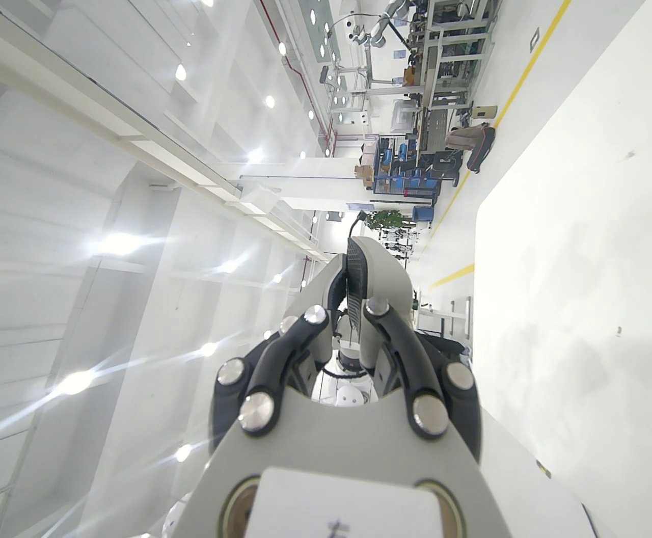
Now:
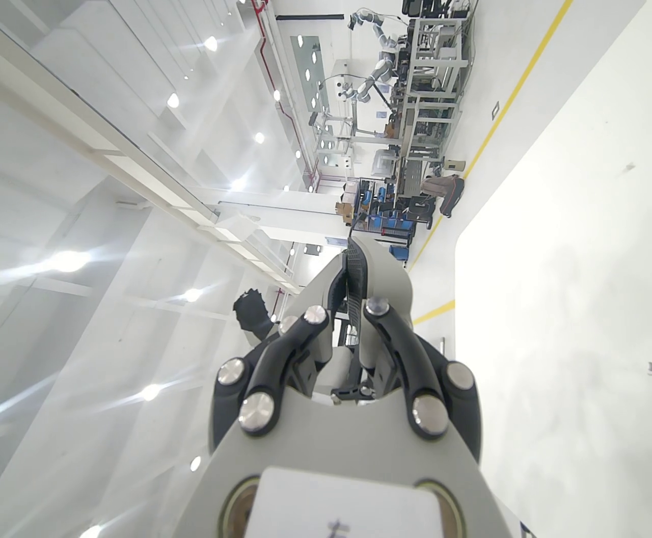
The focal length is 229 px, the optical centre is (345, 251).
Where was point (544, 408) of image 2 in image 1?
[544, 363]
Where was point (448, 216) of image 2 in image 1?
[476, 171]
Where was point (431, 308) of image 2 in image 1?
[457, 269]
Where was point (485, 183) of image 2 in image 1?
[519, 131]
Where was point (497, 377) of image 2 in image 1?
[508, 338]
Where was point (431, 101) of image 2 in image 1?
[457, 34]
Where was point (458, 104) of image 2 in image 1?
[490, 33]
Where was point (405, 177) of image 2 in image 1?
[428, 129]
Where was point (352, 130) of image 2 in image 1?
[367, 81]
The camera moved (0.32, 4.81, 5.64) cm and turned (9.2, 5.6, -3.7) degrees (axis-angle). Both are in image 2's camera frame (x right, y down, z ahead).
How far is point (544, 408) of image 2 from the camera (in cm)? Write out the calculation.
Match in image 1: (544, 363)
Lens distortion: small
Without the rotation = (544, 363) rotated by (-9.2, -5.6, 3.7) degrees = (516, 414)
Shift in x = 516 - 544 = -28 px
Pixels from centre = 516 - 345 = 171 px
Depth = (focal length * move right - pixels from centre * move ahead) / shift = (229 * 0.32 - 171 * 5.64) / (-28) = (73.28 - 964.44) / (-28) = -891.16 / (-28) = 31.8 cm
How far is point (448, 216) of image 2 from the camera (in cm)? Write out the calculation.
Match in image 1: (476, 171)
Lens distortion: small
Without the rotation = (476, 171) rotated by (-9.2, -5.6, 3.7) degrees = (447, 220)
Shift in y = 220 - 216 = 4 px, too small to triangulate
Depth ≈ 295.1 cm
